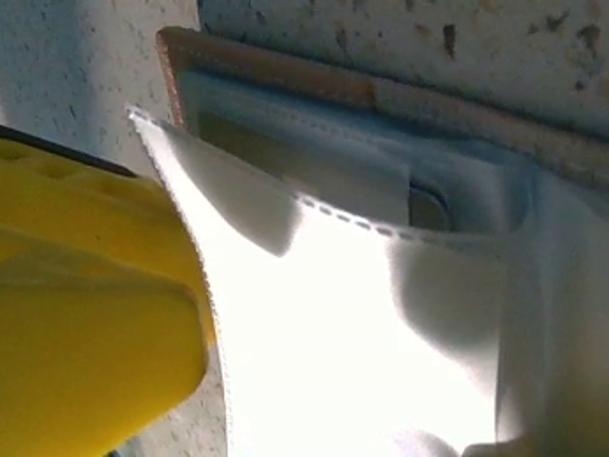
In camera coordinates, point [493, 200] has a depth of 0.072 m.
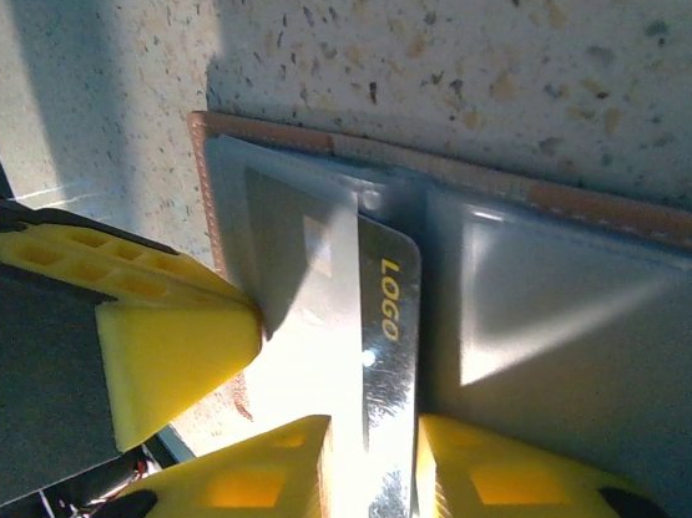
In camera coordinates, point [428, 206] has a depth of 0.078 m.
